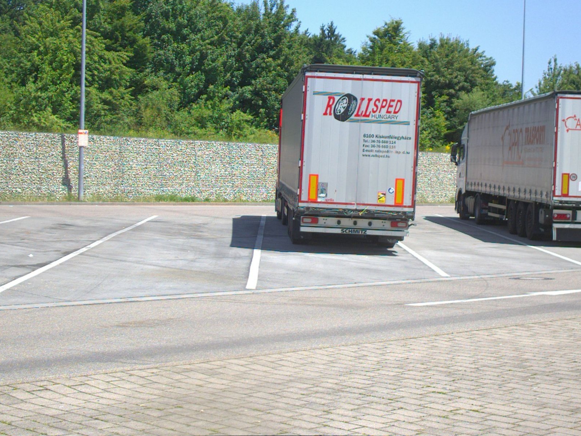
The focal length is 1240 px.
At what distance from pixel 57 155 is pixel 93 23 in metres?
9.36

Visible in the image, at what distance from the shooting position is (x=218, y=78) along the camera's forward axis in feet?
188

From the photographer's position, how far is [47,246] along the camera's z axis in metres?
25.2

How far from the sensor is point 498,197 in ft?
140

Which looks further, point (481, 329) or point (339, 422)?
point (481, 329)

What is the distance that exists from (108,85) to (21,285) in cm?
3526

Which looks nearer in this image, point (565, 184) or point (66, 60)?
point (565, 184)

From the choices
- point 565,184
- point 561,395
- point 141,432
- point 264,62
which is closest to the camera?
point 141,432

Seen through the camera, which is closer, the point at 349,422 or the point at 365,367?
the point at 349,422

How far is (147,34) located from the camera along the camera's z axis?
55.7 m

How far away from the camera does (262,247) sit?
27747 mm

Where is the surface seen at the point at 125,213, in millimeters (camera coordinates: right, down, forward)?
(-5318, -131, 40012)

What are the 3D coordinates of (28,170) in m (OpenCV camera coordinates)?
(-9.86, -1.77, 46.74)

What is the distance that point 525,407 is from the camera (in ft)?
27.3

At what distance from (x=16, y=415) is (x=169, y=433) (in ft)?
3.27

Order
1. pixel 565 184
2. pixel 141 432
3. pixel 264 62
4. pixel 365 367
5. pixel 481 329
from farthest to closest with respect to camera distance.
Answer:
pixel 264 62 → pixel 565 184 → pixel 481 329 → pixel 365 367 → pixel 141 432

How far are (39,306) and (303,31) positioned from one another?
48524mm

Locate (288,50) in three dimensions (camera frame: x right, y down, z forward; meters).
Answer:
(-0.08, -8.14, 60.86)

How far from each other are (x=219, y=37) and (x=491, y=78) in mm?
19301

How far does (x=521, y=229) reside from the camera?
37.6 meters

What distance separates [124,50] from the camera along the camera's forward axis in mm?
56467

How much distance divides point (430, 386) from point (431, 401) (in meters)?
0.62

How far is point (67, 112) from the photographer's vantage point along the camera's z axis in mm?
51531
